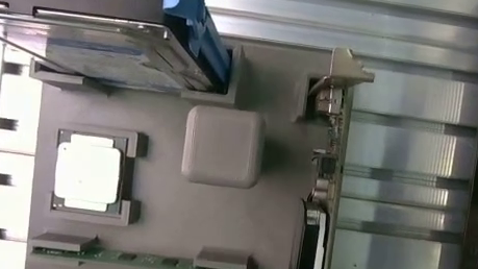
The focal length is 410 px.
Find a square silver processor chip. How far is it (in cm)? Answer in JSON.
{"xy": [87, 172], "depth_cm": 27.4}
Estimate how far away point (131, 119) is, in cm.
28.8
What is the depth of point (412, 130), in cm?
30.0
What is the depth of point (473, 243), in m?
0.288
